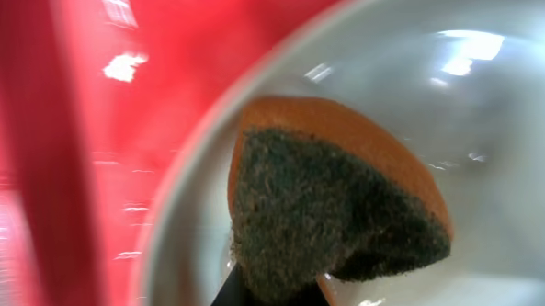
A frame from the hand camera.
point (99,289) vs the orange sponge seen at (335,211) farther	point (99,289)
camera proximity point (308,47) vs point (429,174)	point (308,47)
more distant: point (477,235) or point (385,186)	point (477,235)
